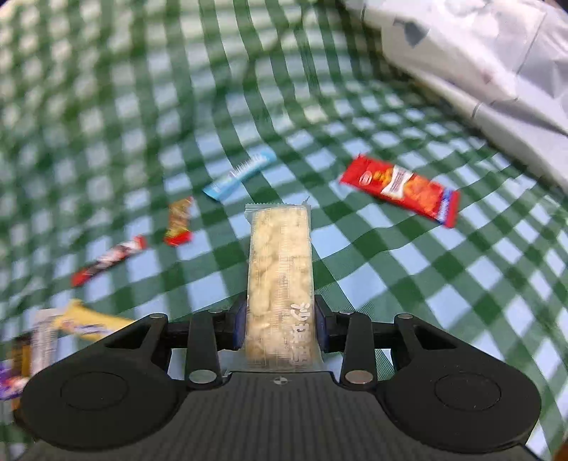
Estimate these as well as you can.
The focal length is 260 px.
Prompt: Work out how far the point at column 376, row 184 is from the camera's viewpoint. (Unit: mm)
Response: Roughly 276 millimetres.

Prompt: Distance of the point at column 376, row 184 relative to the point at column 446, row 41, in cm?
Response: About 33.2 centimetres apart.

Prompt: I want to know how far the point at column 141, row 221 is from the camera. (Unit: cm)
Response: Approximately 28.1 centimetres.

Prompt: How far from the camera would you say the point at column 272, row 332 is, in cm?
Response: It's about 11.7 centimetres away.

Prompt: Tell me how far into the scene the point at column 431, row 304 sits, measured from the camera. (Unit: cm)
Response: It's roughly 18.0 centimetres from the lens.

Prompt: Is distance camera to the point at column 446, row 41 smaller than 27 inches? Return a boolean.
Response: True

